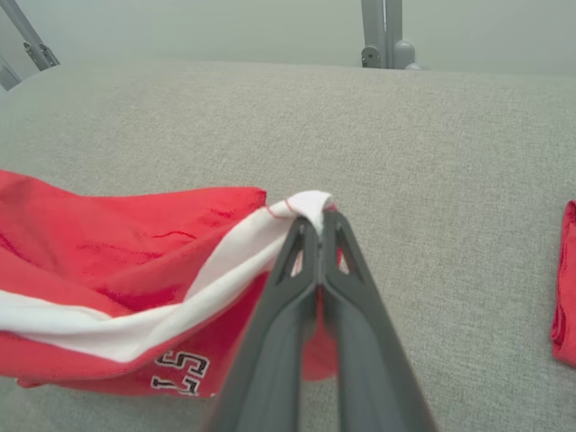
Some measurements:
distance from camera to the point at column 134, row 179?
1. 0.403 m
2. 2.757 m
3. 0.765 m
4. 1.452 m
1
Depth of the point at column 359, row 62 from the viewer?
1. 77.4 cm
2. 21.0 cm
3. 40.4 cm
1
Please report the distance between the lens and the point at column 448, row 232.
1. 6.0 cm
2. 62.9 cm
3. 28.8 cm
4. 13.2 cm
3
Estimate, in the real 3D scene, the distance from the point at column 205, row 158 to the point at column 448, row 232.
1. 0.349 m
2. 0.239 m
2
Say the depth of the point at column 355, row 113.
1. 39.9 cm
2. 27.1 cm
1
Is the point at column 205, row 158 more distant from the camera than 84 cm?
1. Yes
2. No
2
